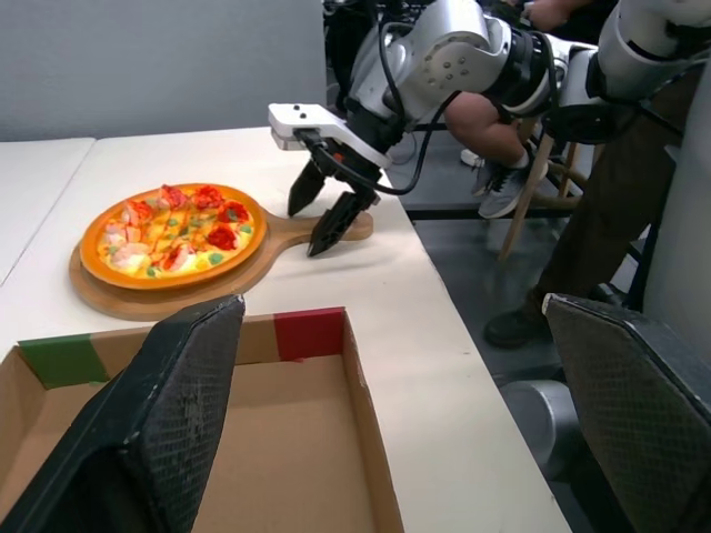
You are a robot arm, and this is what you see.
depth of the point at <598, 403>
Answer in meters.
Roughly 0.082 meters.
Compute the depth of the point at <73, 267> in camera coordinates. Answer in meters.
Roughly 0.408 meters.
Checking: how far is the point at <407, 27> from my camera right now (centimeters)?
Roughly 36.9 centimeters.
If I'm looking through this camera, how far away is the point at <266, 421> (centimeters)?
Roughly 29.4 centimeters.
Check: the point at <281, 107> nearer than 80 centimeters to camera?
Yes.
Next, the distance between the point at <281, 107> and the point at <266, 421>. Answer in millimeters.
Roughly 252 millimeters.
